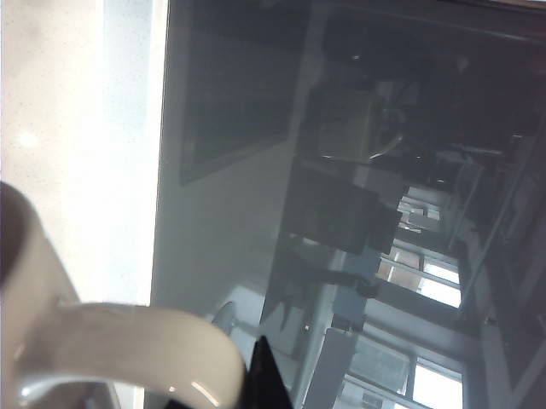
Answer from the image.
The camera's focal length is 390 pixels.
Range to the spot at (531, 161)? Roughly 25.5 cm
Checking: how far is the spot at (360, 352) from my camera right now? Roughly 35.1 cm
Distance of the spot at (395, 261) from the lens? Roughly 31.1 cm
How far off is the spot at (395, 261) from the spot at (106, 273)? Roughly 30.5 cm
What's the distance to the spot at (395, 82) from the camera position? Roughly 27.2 cm
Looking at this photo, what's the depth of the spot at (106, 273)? Roughly 42.5 cm
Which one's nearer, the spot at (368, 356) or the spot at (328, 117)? The spot at (328, 117)
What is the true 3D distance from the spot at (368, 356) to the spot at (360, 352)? Roughly 0.8 cm
